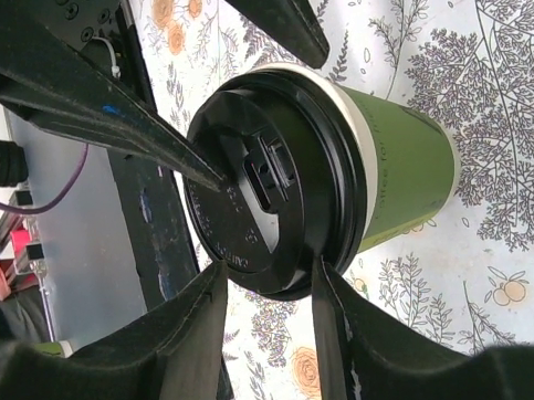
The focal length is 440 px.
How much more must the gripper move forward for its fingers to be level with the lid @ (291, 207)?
1.3cm
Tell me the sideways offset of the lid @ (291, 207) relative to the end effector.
right: 0.7cm
